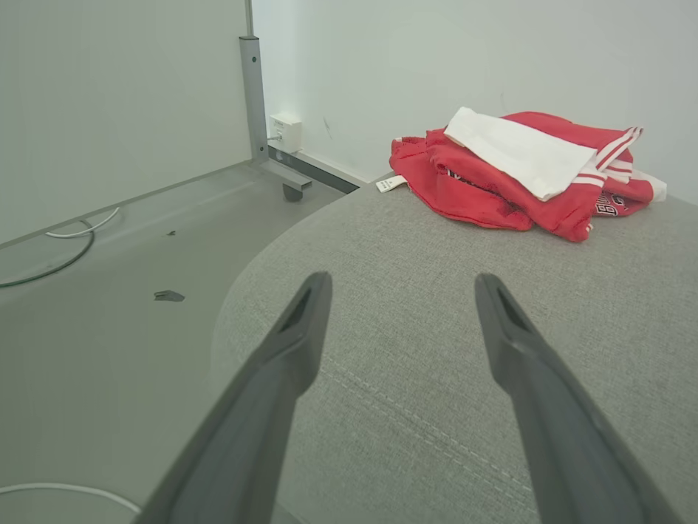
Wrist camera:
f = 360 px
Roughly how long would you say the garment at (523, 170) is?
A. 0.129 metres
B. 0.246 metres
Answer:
A.
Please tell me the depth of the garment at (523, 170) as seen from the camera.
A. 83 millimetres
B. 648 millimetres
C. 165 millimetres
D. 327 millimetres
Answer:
D.
